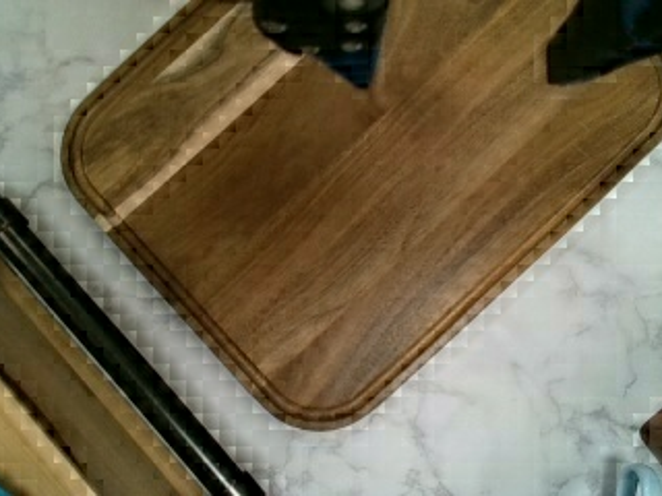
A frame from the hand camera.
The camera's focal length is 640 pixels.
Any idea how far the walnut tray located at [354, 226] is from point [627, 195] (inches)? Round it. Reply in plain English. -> Roughly 8 inches in a straight line.
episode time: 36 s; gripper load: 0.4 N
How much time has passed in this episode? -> The episode time is 36 s.
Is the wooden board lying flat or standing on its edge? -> It is lying flat on the surface.
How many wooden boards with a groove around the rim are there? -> Just one.
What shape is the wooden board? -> It looks like a rectangle with rounded corners.
